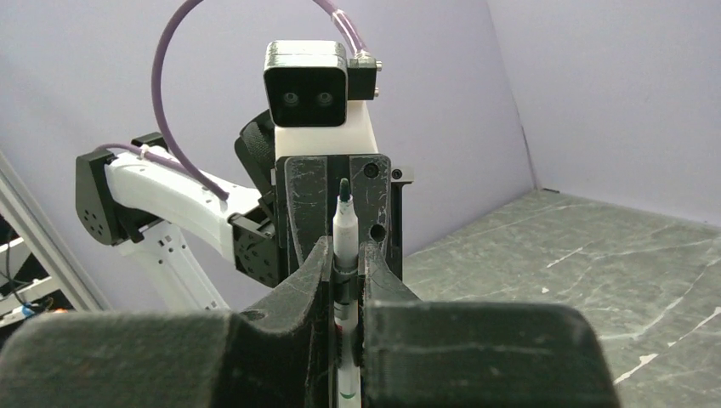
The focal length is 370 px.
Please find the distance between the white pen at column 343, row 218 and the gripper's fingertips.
3.3cm
